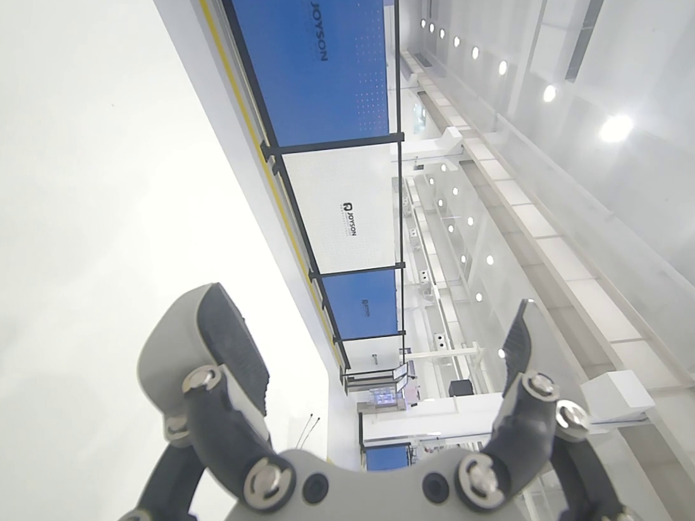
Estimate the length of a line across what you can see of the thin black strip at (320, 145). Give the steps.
Actual size ~ 93.4 cm
Edge pixels: (270, 152), (404, 136)
Apparent size = sqrt((404 - 270)**2 + (152 - 136)**2) = 135 px
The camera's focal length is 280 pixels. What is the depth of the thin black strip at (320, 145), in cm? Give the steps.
Distance from the camera = focal length * actual size / apparent size = 280 * 93.4 / 135 = 193.7 cm
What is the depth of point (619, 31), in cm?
301.2
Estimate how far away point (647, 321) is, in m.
3.176
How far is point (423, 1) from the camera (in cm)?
676.5
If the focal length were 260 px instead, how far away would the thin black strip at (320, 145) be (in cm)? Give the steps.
Distance from the camera = focal length * actual size / apparent size = 260 * 93.4 / 135 = 179.9 cm
